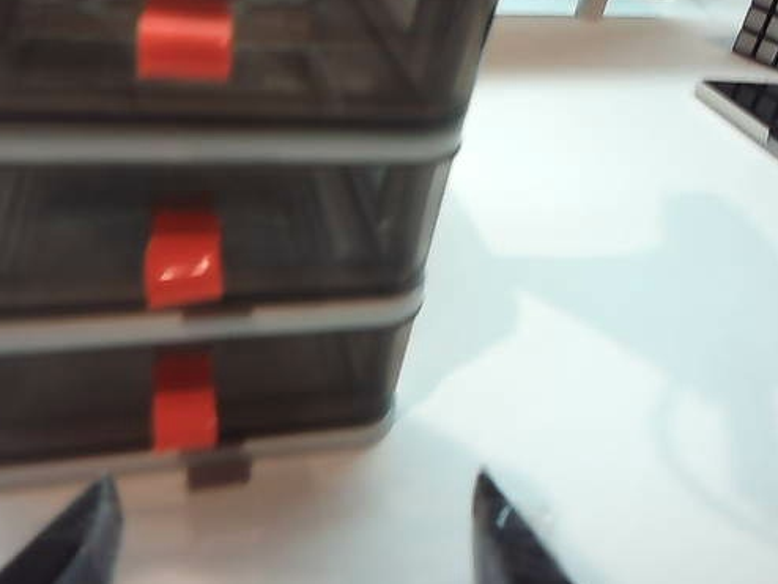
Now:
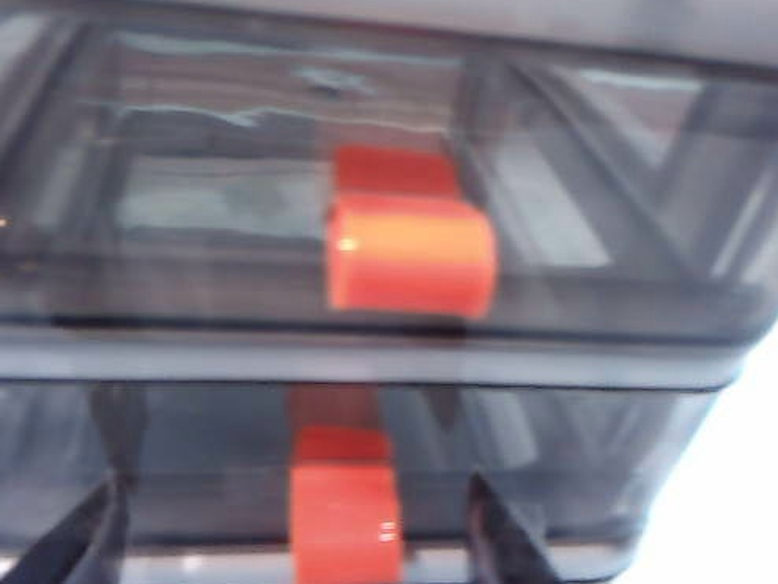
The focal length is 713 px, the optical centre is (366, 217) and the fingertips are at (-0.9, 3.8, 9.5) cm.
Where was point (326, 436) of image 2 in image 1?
[172, 218]
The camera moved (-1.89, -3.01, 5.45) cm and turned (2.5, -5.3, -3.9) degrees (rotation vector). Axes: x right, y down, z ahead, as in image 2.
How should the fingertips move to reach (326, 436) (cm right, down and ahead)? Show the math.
Same point in image 1: (172, 218)
Lens distortion: small
Corrected for the turn = (172, 218) rotated by (-2.5, 5.3, 3.9) degrees = (240, 238)
Shift in y = 238 − 436 = -198 px
Pixels from centre = 238 − 217 = 21 px
Depth = (focal length × move down − pixels from centre × move ahead) / shift = (713 × (-3.01) − 21 × 5.45) / (-198) = (-2146.13 − 114.45) / (-198) = -2260.58 / (-198) = 11.4 cm
Right of the camera = (x − centre x) × depth / focal length = (326 − 366) × 11.4 / 713 = -0.6 cm
Down from the camera = (y − centre y) × depth / focal length = (436 − 217) × 11.4 / 713 = 3.5 cm
Offset = (right, down, depth) − fingertips = (-0.6, 3.5, 11.4) − (-0.9, 3.8, 9.5) = (0.3, -0.3, 1.9) cm
If I closed now, would that point be between the fingertips? no
